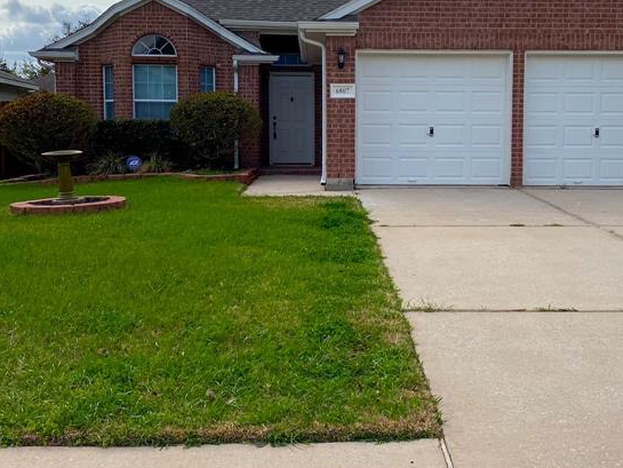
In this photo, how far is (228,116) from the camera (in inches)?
556

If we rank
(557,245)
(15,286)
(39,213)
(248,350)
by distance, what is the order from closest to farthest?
(248,350)
(15,286)
(557,245)
(39,213)

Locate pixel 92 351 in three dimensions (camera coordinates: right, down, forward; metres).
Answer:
(-1.29, 0.68, 4.41)

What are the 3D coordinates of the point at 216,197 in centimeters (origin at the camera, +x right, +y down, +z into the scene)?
(-143, -57, 1104)

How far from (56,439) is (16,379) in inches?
29.8

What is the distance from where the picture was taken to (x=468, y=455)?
324 cm

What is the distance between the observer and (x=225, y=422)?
3.49 m

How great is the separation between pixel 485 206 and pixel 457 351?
617 cm

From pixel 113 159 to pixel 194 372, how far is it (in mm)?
11840

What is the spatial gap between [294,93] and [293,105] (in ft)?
1.00

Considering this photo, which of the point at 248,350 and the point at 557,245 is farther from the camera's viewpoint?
the point at 557,245

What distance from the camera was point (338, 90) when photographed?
12189mm

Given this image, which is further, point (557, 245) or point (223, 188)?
point (223, 188)

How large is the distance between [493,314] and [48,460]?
10.4 ft

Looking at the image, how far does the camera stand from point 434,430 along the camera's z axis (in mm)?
3450

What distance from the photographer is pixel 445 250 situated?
742 centimetres

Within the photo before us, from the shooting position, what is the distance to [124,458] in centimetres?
327

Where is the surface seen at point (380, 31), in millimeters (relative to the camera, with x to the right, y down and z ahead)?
(1177, -3475, 12050)

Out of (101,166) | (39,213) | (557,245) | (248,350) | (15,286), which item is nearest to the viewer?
(248,350)

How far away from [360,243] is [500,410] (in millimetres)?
3970

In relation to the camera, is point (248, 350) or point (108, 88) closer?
point (248, 350)

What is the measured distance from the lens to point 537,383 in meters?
4.01

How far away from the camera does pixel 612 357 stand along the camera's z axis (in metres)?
4.36
